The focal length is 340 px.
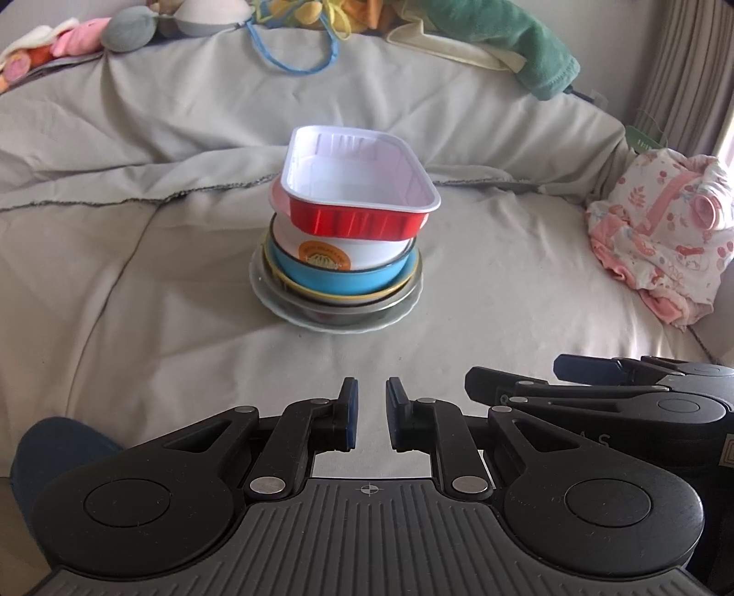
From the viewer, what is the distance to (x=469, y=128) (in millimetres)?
648

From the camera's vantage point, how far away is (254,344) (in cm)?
32.8

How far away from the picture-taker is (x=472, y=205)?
594mm

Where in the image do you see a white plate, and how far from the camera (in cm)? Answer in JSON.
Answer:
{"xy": [275, 298], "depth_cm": 31.1}

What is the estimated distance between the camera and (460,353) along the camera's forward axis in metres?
0.360

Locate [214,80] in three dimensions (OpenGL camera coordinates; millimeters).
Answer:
(-288, 419, -496)

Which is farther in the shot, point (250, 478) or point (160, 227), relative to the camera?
point (160, 227)

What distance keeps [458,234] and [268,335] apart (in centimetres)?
33.0

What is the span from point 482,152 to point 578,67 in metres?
0.329

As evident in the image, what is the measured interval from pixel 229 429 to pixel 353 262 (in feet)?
0.688

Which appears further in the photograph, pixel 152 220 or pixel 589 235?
pixel 589 235

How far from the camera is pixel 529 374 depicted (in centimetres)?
35.3

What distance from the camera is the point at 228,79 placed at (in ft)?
1.652

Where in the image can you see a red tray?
(362, 195)

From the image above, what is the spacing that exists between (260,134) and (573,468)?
0.696 meters

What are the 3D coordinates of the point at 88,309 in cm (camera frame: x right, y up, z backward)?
(-34.8, -0.8, -32.2)

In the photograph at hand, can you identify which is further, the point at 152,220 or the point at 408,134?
the point at 408,134

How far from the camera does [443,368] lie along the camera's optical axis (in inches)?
13.54

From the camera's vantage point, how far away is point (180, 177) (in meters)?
0.526
